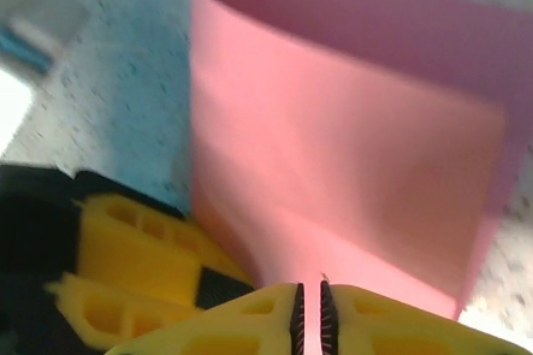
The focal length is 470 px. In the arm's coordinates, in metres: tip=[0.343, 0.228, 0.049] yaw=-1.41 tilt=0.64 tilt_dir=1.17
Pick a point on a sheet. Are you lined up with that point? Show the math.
Sheet: pixel (342, 138)
Going straight down, the gripper lands at: (392, 241)
Gap right in the image ≈ -0.015 m
Gap up in the image ≈ 0.027 m
Image right, in the arm's axes = (cos(yaw), sin(yaw)) = (cos(-1.41), sin(-1.41)) = (0.160, -0.987)
Image up, in the arm's axes = (-sin(yaw), cos(yaw)) = (0.987, 0.160)
Move = gap right * image right + gap up * image up = -0.015 * (0.160, -0.987) + 0.027 * (0.987, 0.160) = (0.024, 0.019) m
Target = tip + move = (0.343, 0.228) + (0.024, 0.019) = (0.367, 0.247) m
Length of the move = sqrt(0.024^2 + 0.019^2) = 0.031 m
Lined up (within 0.02 m)? 0.031 >= 0.02, so no
